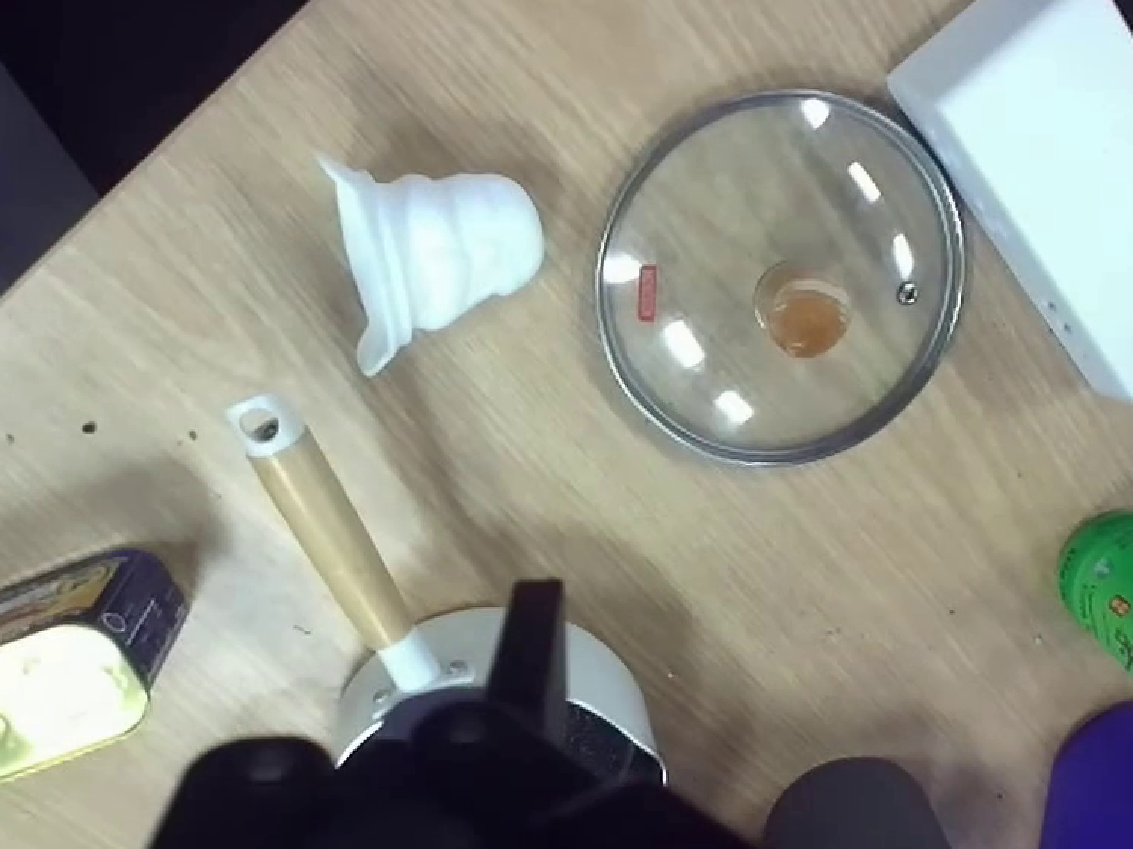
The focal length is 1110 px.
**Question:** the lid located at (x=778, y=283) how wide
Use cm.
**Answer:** around 17.3 cm

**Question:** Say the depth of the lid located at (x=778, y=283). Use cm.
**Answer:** around 46.5 cm

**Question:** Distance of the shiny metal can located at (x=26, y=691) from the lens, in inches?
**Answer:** around 17.7 in

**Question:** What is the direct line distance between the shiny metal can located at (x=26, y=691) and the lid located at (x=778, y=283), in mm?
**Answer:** around 350 mm

